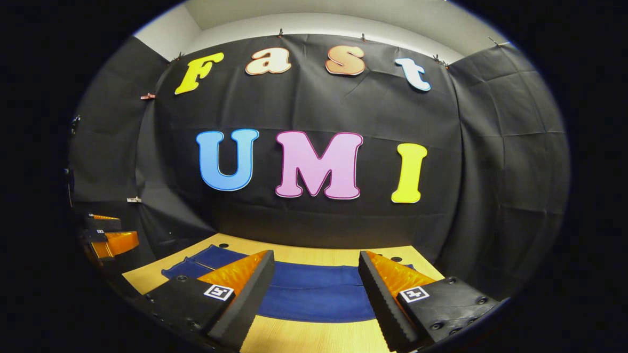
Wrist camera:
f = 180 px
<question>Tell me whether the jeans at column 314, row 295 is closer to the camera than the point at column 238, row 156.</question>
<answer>Yes.</answer>
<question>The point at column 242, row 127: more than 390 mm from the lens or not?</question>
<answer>Yes.</answer>
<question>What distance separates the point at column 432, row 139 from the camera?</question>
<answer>About 753 mm.</answer>
